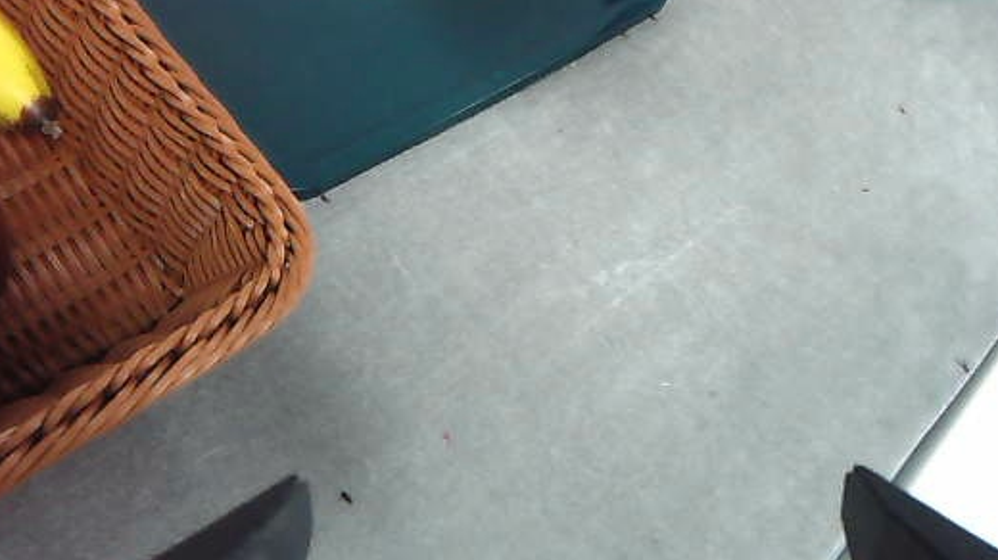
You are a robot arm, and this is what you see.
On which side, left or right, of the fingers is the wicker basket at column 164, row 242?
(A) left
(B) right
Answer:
A
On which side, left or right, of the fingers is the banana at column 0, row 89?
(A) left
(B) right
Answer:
A
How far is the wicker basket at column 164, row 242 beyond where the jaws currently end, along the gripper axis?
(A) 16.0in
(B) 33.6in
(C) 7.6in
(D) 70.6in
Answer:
C
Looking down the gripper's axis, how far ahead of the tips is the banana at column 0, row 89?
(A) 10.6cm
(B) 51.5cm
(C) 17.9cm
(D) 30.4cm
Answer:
C
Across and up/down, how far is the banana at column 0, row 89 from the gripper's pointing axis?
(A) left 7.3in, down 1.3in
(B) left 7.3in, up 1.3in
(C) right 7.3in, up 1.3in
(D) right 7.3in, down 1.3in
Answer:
B
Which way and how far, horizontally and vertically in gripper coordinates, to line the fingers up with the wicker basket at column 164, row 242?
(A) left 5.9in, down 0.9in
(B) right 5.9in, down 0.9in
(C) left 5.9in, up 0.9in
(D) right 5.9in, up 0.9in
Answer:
A
